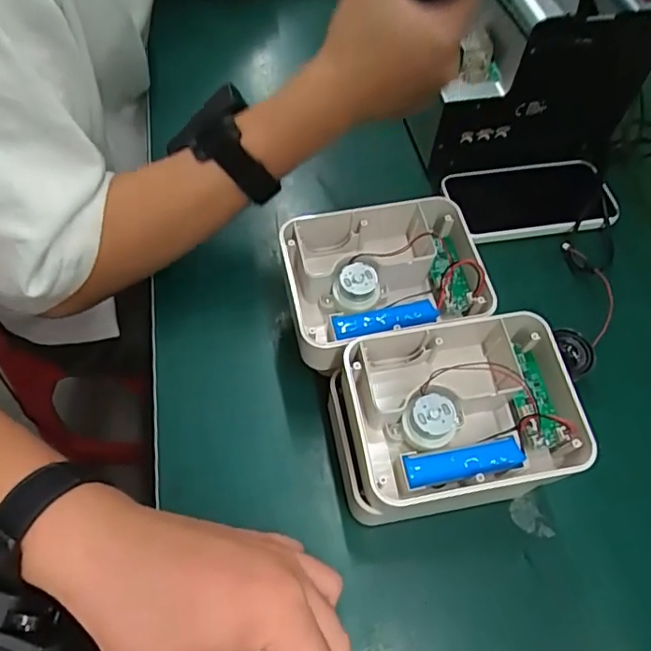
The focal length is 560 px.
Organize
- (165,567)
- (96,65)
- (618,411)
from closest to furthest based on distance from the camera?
(165,567), (96,65), (618,411)

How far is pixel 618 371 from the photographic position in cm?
55.0

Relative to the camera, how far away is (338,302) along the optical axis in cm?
36.9

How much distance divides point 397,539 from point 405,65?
30.5 cm

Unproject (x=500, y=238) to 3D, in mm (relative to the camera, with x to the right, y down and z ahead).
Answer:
(151, -75, 481)

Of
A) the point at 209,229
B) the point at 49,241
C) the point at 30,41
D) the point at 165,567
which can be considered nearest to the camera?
the point at 165,567

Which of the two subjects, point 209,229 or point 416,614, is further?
point 209,229

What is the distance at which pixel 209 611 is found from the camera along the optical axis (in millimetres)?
248

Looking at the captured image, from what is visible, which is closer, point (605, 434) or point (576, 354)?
point (576, 354)

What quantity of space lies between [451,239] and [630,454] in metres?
0.33

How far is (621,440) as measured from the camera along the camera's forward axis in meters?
0.57

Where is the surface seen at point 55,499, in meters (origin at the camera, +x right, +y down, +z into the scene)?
(-0.128, 0.083, 0.266)

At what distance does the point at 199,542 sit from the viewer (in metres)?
0.28

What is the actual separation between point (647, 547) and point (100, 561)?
0.54 m

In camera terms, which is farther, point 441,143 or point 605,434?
point 605,434

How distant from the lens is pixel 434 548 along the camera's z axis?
35.2cm

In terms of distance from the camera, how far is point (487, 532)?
0.36 m

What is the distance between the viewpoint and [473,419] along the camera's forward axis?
351mm

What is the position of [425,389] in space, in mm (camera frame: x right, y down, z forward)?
(56, 36, 315)

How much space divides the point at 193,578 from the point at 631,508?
1.612 ft

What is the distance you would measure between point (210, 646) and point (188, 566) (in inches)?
1.40

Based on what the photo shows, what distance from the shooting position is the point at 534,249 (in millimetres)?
480

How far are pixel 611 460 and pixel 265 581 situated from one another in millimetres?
449
